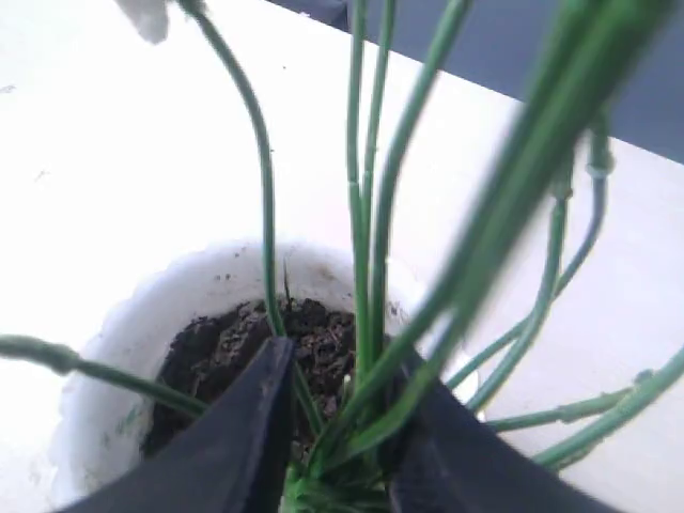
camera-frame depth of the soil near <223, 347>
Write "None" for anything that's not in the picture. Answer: approx. 19 cm
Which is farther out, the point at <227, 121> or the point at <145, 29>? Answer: the point at <145, 29>
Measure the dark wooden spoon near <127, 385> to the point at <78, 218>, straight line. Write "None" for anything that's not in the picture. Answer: None
